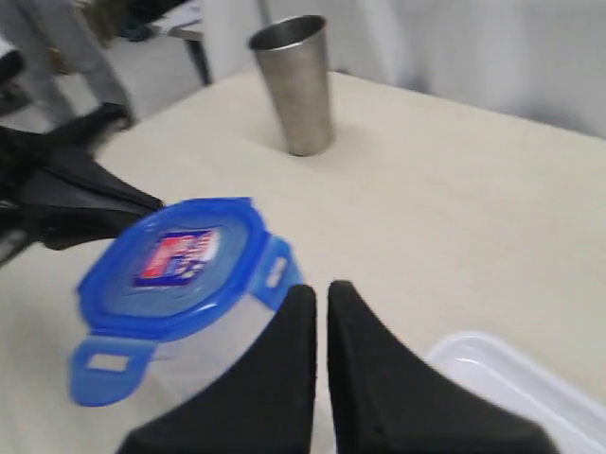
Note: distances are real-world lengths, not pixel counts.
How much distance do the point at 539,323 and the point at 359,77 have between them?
470 millimetres

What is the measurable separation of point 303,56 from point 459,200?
0.713 ft

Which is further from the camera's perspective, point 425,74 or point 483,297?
point 425,74

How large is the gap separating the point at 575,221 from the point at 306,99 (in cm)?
29.2

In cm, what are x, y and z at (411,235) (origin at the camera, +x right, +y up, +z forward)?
(10.2, -2.6, 43.6)

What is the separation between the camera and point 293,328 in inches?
3.55

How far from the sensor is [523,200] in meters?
0.44

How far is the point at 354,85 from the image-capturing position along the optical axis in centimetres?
69.4

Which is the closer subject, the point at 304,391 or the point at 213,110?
the point at 304,391

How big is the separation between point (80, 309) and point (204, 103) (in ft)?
2.02

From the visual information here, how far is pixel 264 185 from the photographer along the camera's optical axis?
0.56m

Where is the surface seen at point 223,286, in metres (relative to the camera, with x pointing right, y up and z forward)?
(-0.032, -0.032, 0.195)

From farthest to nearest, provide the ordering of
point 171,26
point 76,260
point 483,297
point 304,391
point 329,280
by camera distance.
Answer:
point 171,26, point 76,260, point 329,280, point 483,297, point 304,391

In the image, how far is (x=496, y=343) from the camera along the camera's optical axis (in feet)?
1.08

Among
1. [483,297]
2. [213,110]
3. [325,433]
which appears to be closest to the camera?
[325,433]

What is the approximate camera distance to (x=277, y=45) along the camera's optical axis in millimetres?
538

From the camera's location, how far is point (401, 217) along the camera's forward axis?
1.505ft

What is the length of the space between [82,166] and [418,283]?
0.885ft

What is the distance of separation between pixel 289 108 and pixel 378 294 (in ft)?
0.81

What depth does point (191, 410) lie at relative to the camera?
61 millimetres

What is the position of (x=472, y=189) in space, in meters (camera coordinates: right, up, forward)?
(0.168, 0.019, 0.464)

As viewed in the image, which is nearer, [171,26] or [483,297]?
[483,297]

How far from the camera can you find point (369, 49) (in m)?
0.66
